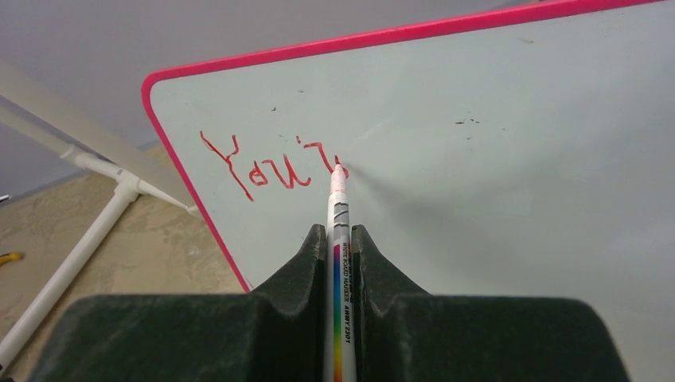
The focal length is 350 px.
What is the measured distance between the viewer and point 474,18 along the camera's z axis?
0.139 meters

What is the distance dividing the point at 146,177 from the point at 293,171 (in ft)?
0.822

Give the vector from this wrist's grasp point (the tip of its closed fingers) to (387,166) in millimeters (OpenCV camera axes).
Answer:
(26, -42, 45)

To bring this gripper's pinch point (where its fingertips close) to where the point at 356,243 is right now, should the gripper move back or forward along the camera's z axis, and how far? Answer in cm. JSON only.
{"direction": "back", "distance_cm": 2.0}

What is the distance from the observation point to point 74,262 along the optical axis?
20.37 inches

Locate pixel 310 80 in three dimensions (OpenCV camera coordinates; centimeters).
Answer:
(-1.8, -6.0, 17.9)

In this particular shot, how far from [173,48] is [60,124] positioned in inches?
11.17

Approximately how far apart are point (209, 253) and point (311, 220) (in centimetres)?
28.9

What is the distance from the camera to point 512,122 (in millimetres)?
156

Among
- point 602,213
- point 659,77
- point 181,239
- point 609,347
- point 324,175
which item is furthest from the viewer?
point 181,239

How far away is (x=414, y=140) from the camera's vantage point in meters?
0.178

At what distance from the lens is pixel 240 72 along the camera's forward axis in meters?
0.189

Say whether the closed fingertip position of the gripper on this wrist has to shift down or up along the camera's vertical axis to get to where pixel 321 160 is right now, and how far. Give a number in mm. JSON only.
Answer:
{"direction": "up", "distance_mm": 47}

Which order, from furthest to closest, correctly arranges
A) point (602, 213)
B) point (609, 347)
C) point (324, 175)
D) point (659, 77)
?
point (324, 175) > point (602, 213) > point (659, 77) > point (609, 347)

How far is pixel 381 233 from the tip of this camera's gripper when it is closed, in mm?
79

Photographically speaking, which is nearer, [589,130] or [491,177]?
[589,130]

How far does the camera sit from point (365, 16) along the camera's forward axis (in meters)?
0.537

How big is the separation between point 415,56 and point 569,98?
67 millimetres

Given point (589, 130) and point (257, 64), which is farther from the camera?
point (257, 64)

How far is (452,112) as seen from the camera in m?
0.163

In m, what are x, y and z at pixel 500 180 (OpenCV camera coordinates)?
(0.079, -0.008, 0.174)

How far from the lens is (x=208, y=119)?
21.7 centimetres

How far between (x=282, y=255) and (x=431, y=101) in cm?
16.9

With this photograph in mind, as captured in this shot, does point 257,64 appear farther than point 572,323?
Yes

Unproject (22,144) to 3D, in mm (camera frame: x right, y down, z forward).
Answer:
(-596, -95, 632)

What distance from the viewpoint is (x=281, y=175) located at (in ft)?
0.735

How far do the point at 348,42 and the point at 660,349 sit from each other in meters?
0.250
